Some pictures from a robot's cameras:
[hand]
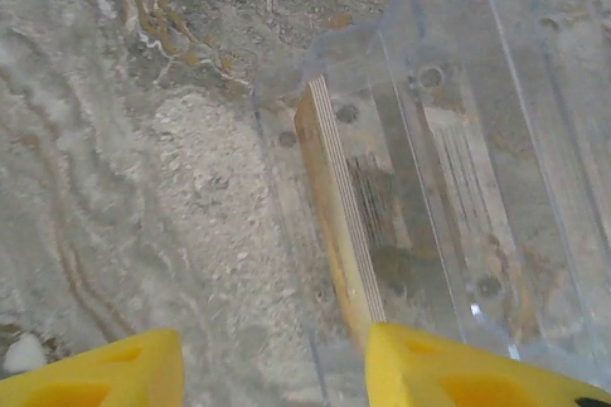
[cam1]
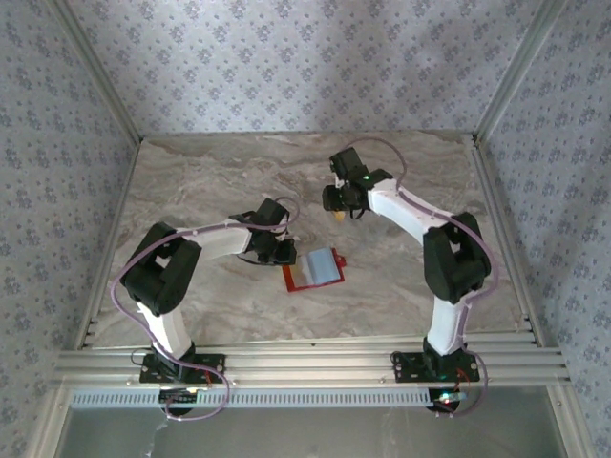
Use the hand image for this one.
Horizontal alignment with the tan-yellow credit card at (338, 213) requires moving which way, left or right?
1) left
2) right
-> 2
